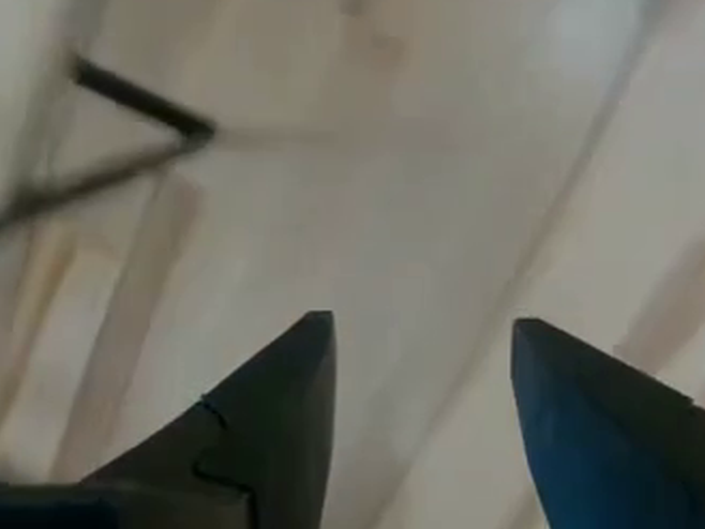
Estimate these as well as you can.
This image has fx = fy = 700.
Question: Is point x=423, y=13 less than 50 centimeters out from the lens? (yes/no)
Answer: Yes.

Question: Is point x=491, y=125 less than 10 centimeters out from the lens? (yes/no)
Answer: No.

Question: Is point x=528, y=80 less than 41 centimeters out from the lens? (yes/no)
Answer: Yes.

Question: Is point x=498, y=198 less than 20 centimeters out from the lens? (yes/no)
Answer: No.

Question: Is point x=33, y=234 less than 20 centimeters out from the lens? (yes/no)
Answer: No.

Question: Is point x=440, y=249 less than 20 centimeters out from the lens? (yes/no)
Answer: No.

